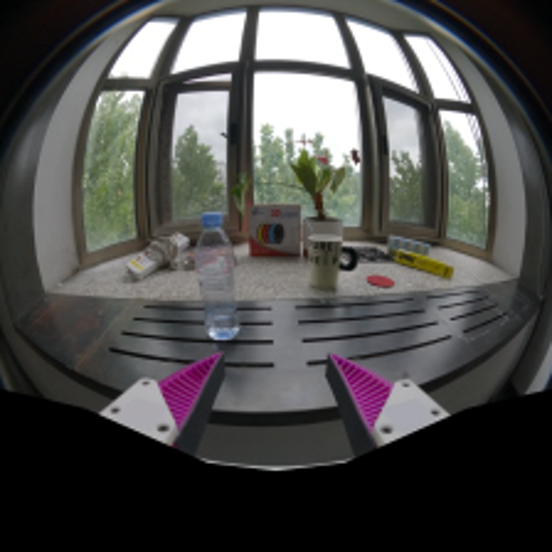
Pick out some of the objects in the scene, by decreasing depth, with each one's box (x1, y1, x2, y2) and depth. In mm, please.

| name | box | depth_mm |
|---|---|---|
| red and white box | [249, 205, 301, 256] | 853 |
| yellow box | [394, 249, 453, 278] | 754 |
| potted plant | [229, 172, 251, 217] | 752 |
| potted plant | [291, 150, 345, 254] | 718 |
| red round coaster | [367, 276, 394, 288] | 592 |
| white mug | [308, 234, 343, 288] | 528 |
| clear plastic water bottle | [195, 212, 239, 340] | 313 |

